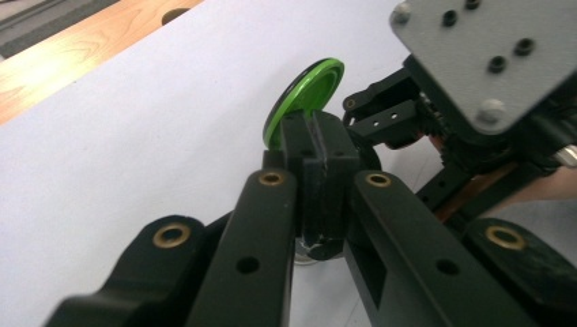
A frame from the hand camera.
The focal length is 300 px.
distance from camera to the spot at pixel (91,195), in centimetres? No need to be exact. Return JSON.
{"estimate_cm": 21}
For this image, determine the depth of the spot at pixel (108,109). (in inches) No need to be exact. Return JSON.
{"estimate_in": 10}
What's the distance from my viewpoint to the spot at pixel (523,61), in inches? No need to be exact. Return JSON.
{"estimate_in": 3}
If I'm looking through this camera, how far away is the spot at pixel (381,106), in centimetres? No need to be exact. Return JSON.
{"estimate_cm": 16}
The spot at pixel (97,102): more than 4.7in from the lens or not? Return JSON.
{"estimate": true}
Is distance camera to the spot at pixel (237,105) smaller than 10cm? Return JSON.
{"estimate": false}
